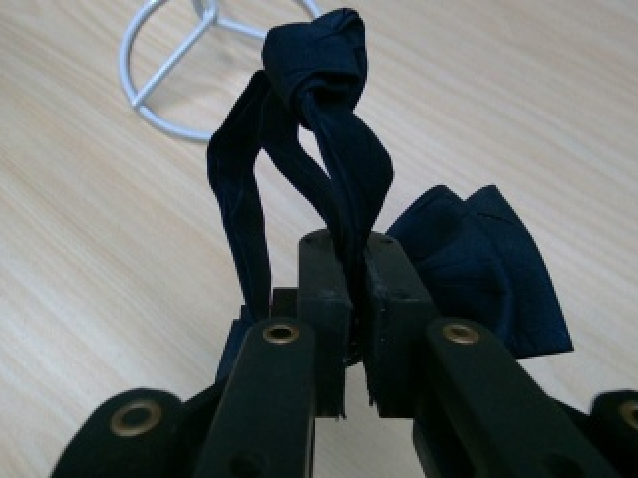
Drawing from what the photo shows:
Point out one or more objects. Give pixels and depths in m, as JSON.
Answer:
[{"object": "dark navy knotted cloth", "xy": [323, 130], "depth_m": 0.088}]

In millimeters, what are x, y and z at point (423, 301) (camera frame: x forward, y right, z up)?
(78, 19, -11)

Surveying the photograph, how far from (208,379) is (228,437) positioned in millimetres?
171

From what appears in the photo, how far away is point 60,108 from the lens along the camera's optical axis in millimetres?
263

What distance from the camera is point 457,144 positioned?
25.7 centimetres

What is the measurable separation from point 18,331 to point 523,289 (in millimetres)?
234

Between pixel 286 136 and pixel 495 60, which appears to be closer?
pixel 286 136

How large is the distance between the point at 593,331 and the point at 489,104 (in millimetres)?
141

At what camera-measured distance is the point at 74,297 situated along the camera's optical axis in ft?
0.729

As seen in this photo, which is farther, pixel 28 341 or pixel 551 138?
pixel 551 138

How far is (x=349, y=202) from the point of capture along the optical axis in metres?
0.095

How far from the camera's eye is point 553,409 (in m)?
0.056

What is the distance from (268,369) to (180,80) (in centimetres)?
25.2

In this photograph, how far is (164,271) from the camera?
0.228 metres

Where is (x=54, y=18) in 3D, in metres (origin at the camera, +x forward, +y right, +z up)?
(0.287, -0.180, 0.150)

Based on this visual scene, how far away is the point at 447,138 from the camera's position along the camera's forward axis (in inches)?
10.18

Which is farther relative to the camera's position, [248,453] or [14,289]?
[14,289]

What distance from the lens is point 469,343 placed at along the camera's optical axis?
0.232 ft
